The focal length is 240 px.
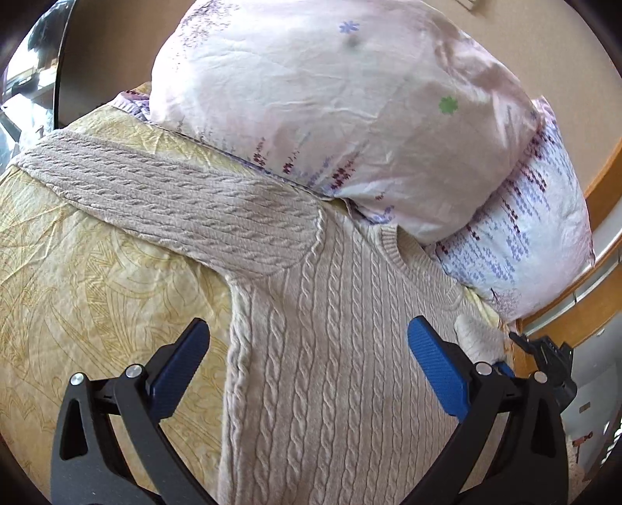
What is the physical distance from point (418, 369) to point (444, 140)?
0.271 m

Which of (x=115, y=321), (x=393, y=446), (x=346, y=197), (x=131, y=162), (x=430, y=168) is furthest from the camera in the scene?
(x=346, y=197)

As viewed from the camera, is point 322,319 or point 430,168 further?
point 430,168

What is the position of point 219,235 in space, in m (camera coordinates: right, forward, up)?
(-0.082, 0.207, 0.016)

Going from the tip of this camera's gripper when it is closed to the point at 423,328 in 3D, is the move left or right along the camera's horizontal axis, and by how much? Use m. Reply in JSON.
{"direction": "right", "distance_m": 0.052}

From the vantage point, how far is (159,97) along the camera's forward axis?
0.224 metres

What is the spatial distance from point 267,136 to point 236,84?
2.93 inches

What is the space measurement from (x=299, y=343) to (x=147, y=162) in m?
0.252

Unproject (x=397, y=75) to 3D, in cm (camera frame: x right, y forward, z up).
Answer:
(9.0, 18.1, 18.2)

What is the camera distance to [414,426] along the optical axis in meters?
0.185

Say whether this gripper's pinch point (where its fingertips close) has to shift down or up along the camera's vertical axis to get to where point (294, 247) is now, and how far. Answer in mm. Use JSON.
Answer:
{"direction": "up", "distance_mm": 41}

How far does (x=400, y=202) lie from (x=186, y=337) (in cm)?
29.2

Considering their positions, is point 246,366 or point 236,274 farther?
point 236,274

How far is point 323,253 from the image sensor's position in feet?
0.873

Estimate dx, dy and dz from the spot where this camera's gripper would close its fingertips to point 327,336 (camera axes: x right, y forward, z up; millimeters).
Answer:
(16, 73, -40)

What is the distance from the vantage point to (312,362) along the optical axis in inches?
7.09

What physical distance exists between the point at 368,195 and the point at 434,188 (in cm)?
9.2

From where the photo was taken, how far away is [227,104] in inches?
8.65

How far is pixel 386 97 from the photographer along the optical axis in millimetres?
199

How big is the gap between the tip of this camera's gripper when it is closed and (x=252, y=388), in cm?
7.3

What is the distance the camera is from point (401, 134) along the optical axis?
8.91 inches

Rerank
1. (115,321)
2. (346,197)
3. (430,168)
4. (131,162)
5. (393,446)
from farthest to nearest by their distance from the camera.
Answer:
1. (346,197)
2. (430,168)
3. (131,162)
4. (393,446)
5. (115,321)

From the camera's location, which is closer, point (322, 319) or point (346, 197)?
point (322, 319)

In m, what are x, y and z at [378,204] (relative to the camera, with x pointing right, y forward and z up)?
(0.096, 0.318, 0.068)

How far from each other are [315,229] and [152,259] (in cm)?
18.0

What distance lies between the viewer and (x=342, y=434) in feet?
0.496

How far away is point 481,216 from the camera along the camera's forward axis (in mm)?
357
